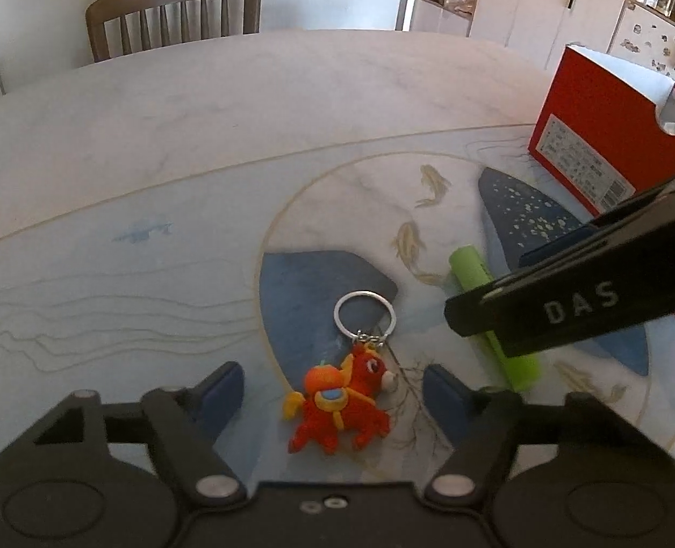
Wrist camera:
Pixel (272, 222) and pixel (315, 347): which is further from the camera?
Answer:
Pixel (272, 222)
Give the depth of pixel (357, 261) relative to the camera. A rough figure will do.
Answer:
Around 0.22 m
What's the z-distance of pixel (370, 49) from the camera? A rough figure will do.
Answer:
Around 0.45 m
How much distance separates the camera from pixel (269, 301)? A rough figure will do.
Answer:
Around 0.19 m
